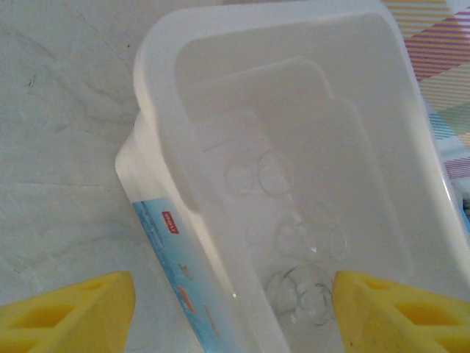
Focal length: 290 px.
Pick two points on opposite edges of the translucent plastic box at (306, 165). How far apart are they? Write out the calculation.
Real size ≈ 25.2 cm
Edge pixels: (141, 220), (428, 125)
Size in pixels = √((428 − 141)² + (220 − 125)²) = 302 px
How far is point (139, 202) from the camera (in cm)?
22.7
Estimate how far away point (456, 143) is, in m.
0.566
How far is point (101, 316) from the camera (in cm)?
7.1
